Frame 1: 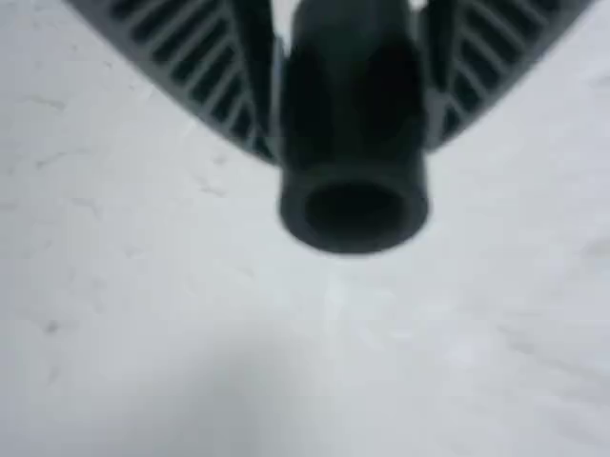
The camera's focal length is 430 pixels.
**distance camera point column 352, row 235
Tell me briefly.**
Estimated at 9.0cm.

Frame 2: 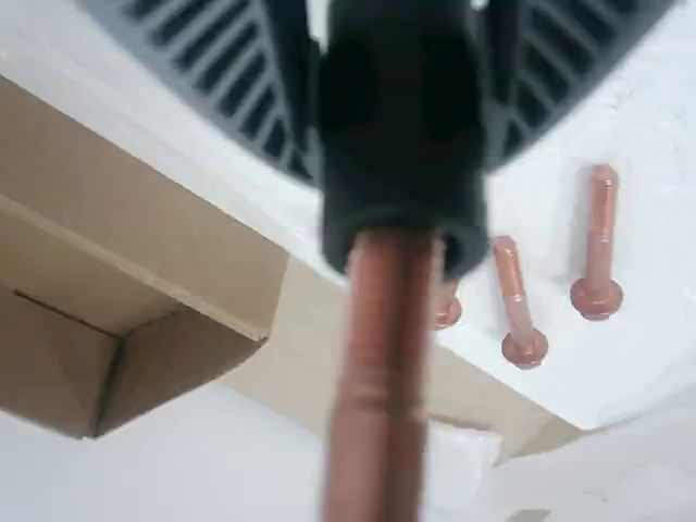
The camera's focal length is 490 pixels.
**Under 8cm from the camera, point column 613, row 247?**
no

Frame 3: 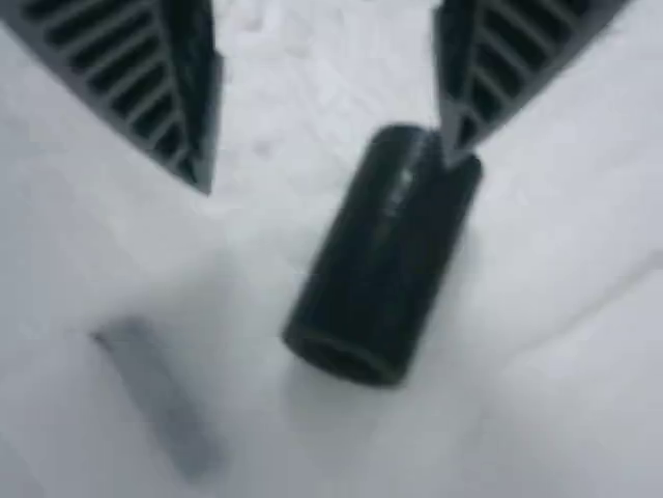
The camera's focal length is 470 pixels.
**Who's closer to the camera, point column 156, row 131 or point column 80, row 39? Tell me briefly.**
Point column 80, row 39, it seems.

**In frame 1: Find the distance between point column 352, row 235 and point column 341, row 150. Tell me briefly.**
approx 2.0cm

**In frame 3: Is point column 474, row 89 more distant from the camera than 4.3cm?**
yes

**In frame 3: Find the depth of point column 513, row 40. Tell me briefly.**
It's roughly 6.4cm from the lens.

